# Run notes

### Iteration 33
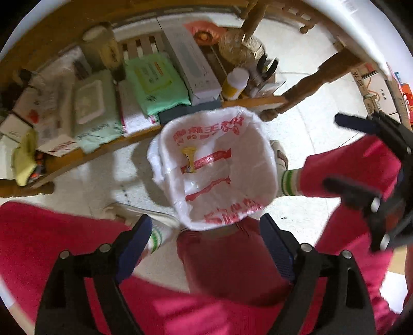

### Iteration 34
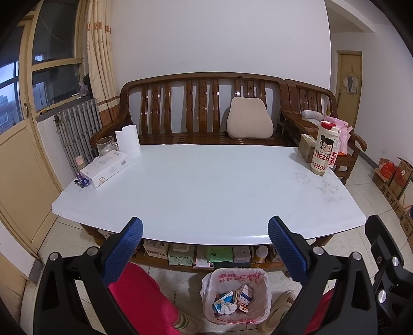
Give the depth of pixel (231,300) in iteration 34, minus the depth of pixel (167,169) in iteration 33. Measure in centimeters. 23.0
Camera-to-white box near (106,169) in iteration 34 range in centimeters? 48.0
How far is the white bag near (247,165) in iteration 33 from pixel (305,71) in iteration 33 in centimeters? 84.7
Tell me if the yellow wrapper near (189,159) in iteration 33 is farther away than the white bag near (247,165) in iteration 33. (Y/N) Y
